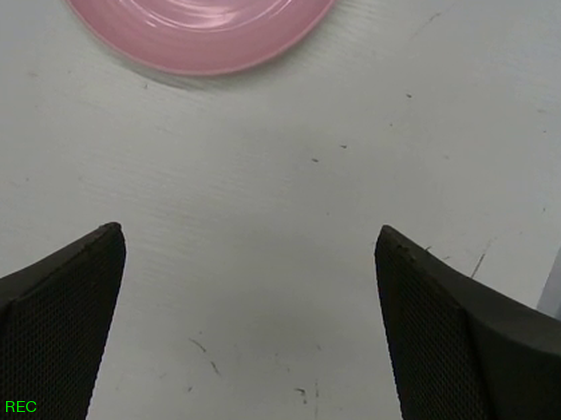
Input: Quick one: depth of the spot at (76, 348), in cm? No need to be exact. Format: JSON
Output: {"result_cm": 11}
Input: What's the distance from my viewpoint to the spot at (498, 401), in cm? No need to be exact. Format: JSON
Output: {"result_cm": 7}
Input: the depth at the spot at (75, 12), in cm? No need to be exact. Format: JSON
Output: {"result_cm": 32}
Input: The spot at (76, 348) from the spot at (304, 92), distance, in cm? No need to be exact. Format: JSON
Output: {"result_cm": 27}
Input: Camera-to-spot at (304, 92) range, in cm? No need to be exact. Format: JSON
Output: {"result_cm": 36}
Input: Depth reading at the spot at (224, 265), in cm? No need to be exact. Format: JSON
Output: {"result_cm": 38}
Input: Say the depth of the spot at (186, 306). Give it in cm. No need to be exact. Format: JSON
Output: {"result_cm": 39}
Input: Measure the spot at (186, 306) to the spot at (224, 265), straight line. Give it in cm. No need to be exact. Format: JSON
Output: {"result_cm": 4}
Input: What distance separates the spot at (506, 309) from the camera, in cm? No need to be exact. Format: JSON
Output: {"result_cm": 9}
